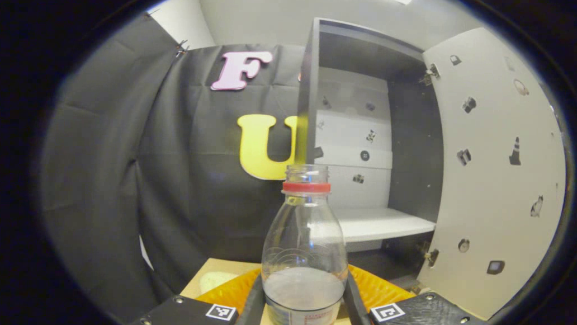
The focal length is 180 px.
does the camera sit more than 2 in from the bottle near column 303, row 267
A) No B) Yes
B
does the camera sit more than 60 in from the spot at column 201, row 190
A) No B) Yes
A
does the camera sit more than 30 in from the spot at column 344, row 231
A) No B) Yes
A
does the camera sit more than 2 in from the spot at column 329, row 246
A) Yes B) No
A
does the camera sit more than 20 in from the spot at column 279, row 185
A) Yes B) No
A
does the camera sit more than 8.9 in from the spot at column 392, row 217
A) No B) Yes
B
